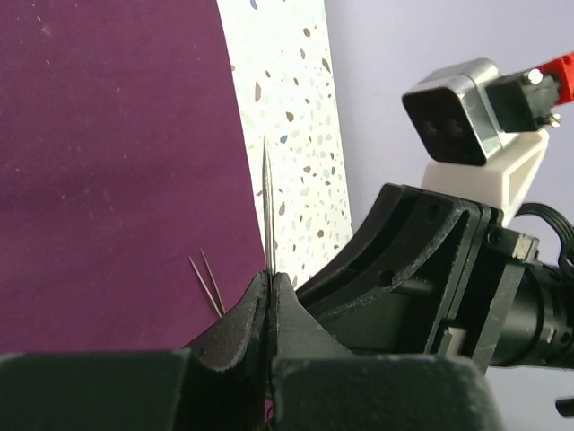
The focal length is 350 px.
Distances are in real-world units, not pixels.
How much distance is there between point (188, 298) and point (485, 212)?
33.1cm

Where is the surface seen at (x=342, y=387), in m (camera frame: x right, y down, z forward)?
(0.004, 0.015, 0.032)

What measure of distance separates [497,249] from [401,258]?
37 millimetres

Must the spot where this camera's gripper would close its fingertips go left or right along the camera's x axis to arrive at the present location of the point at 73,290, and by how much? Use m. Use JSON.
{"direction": "left", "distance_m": 0.179}

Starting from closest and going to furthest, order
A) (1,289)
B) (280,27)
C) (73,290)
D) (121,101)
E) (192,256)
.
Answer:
(1,289)
(73,290)
(121,101)
(192,256)
(280,27)

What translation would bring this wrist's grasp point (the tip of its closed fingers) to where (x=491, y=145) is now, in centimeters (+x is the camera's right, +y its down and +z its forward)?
(9.5, -5.6, 0.4)

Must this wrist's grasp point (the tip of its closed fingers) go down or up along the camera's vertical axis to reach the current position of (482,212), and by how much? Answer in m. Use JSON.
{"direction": "up", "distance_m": 0.027}

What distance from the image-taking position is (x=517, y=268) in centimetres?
13.9

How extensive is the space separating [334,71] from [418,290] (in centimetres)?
58.8

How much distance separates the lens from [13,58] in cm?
26.0

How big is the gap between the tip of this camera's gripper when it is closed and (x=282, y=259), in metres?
0.378

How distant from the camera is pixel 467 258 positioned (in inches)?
5.44

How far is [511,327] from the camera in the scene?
0.157 metres

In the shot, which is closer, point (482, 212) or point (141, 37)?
point (482, 212)

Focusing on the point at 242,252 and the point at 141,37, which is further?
the point at 242,252

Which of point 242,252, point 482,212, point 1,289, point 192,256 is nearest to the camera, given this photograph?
point 482,212

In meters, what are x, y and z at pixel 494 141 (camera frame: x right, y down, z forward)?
(0.088, -0.034, 0.152)

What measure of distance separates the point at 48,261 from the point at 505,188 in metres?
0.322

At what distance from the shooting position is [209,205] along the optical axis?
0.412m

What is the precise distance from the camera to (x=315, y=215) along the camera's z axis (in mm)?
593

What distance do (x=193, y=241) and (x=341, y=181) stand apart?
0.345 meters

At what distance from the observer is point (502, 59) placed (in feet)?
1.647

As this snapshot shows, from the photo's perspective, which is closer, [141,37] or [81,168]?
[81,168]

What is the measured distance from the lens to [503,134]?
0.151 meters

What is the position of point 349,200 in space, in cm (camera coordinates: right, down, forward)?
(11.5, -3.6, 71.1)

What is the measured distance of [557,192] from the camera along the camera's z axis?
0.511m

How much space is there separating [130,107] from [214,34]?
15.0 centimetres
